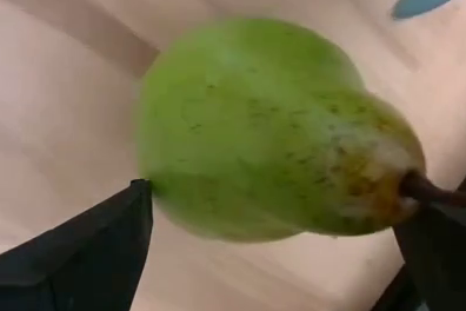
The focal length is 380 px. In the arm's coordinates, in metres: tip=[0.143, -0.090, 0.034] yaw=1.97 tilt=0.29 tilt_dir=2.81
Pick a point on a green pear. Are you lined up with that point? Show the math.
Green pear: at (267, 133)
Spot straight below the gripper: (278, 194)
Error right in the image ≈ -0.009 m
Error up in the image ≈ 0.021 m
Image right, in the arm's axes = (cos(yaw), sin(yaw)) = (cos(1.97), sin(1.97)) = (-0.389, 0.921)
Image up, in the arm's axes = (-sin(yaw), cos(yaw)) = (-0.921, -0.389)
Move = error right · image right + error up · image up = -0.009 · (-0.389, 0.921) + 0.021 · (-0.921, -0.389) = (-0.016, -0.016) m
Target = tip + move = (0.143, -0.090) + (-0.016, -0.016) = (0.127, -0.106) m
Distance to move = √((-0.016)² + (-0.016)²) = 0.023 m
Lined up (within 0.02 m)? 0.023 ≥ 0.02, so no
